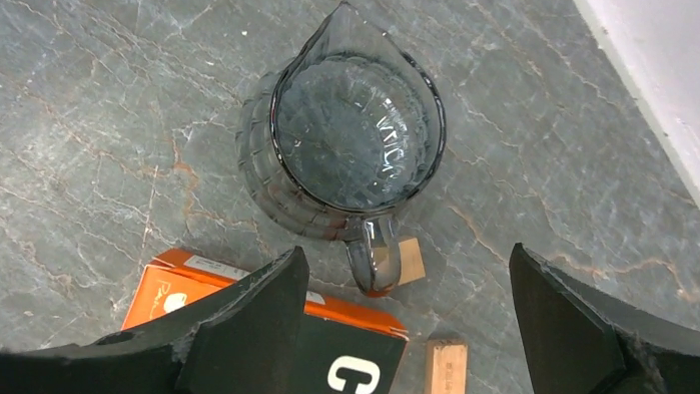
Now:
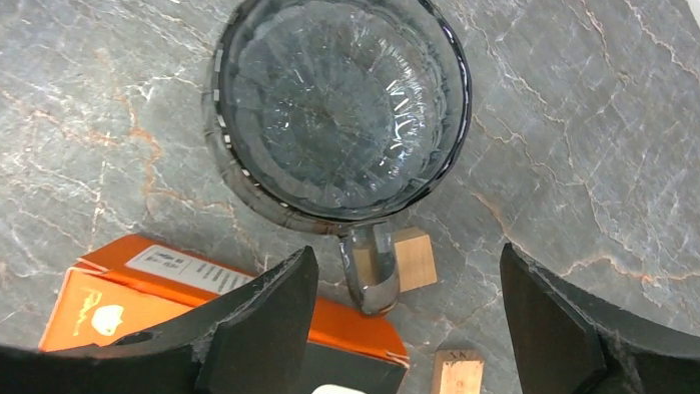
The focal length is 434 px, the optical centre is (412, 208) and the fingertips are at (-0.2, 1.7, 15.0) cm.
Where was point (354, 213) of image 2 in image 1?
[365, 211]
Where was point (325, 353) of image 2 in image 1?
[339, 328]
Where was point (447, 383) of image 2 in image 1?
[438, 365]
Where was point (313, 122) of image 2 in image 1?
[319, 153]
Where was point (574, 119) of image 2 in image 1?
[525, 144]
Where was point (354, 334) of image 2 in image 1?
[362, 314]
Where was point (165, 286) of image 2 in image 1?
[217, 278]
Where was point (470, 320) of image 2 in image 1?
[453, 312]
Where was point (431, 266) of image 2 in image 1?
[420, 264]
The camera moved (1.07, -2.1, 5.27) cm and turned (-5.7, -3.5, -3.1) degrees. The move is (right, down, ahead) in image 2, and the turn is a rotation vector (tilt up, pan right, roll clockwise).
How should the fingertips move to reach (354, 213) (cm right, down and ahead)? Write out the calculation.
In image 1: (365, 211)
Lens distortion: small
With the camera's turn undone = (365, 211) rotated by (5.7, 3.5, 3.1) degrees = (393, 166)
Disparity in y = 166 - 213 = -47 px
Pixels from centre = 166 - 208 = -42 px
Depth = (focal length × move down - pixels from centre × move ahead) / disparity = (434 × (-2.1) - (-42) × 5.27) / (-47) = (-911.4 - (-221.34)) / (-47) = -690.06 / (-47) = 14.7 cm
Right of the camera = (x - centre x) × depth / focal length = (354 - 412) × 14.7 / 434 = -2.0 cm
Down from the camera = (y - centre y) × depth / focal length = (213 - 208) × 14.7 / 434 = 0.2 cm
Offset = (right, down, depth) - fingertips = (-2.0, 0.2, 14.7) - (-0.2, 1.7, 15.0) = (-1.8, -1.5, -0.3) cm
Would closing now pinch that exact spot? maybe
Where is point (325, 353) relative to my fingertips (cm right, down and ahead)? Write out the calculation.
In image 1: (339, 328)
Lens distortion: small
With the camera's turn undone = (339, 328) rotated by (5.7, 3.5, 3.1) degrees = (362, 279)
Disparity in y = 279 - 353 = -74 px
Pixels from centre = 279 - 208 = 71 px
Depth = (focal length × move down - pixels from centre × move ahead) / disparity = (434 × (-2.1) - 71 × 5.27) / (-74) = (-911.4 - 374.17) / (-74) = -1285.57 / (-74) = 17.4 cm
Right of the camera = (x - centre x) × depth / focal length = (325 - 412) × 17.4 / 434 = -3.5 cm
Down from the camera = (y - centre y) × depth / focal length = (353 - 208) × 17.4 / 434 = 5.8 cm
Offset = (right, down, depth) - fingertips = (-3.5, 5.8, 17.4) - (-0.2, 1.7, 15.0) = (-3.3, 4.1, 2.4) cm
Would closing now pinch that exact spot? no
